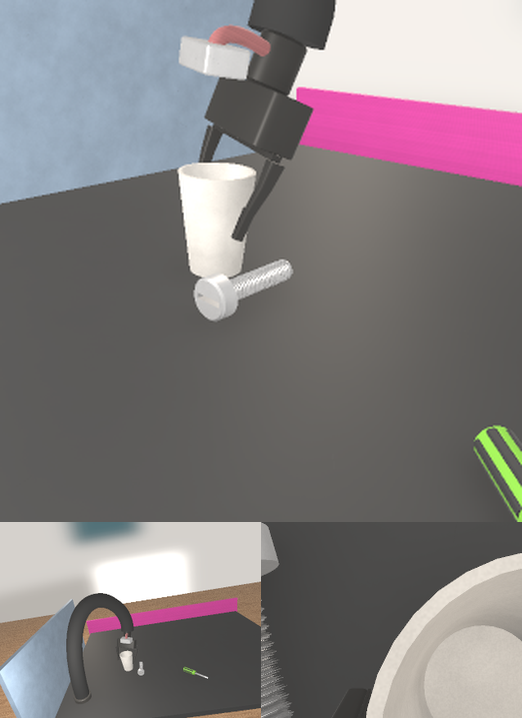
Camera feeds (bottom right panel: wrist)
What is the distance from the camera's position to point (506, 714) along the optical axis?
0.18m

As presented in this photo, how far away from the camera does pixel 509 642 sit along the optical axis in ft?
0.61

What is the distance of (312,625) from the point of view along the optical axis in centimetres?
19.3

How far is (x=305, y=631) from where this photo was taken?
7.60 inches
